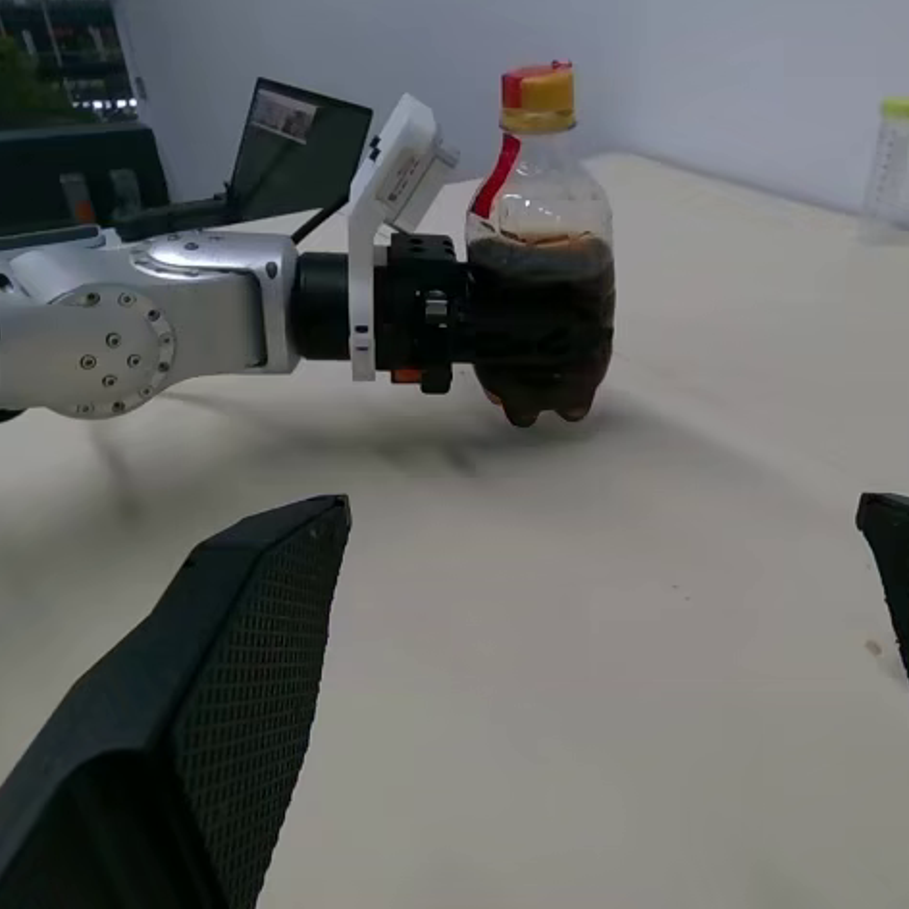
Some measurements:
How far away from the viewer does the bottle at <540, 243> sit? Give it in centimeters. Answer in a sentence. The distance between the lens and the bottle at <540, 243> is 32.0 centimeters.
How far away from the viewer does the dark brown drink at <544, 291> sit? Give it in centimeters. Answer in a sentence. The distance between the lens and the dark brown drink at <544, 291> is 32.8 centimeters.
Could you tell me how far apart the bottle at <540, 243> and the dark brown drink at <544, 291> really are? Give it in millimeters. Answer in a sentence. As the crow flies, the bottle at <540, 243> to the dark brown drink at <544, 291> is 21 millimeters.
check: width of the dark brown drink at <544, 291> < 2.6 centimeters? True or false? False
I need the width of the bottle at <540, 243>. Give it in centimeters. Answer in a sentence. To fit around the bottle at <540, 243>, the fingers should spread 6.3 centimeters.
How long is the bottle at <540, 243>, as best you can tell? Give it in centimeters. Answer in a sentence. The longest side of the bottle at <540, 243> is approximately 14.7 centimeters.
